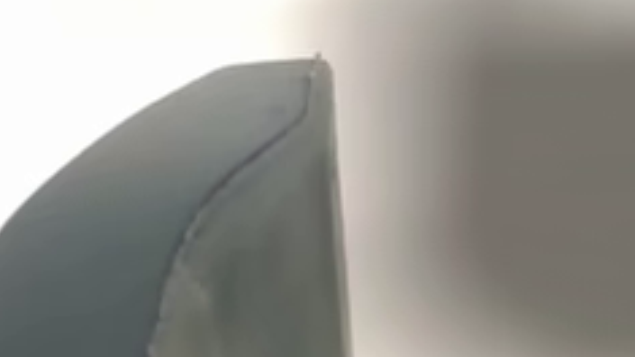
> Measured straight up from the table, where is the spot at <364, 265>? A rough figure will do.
~0 centimetres
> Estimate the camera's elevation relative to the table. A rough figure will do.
~21 centimetres
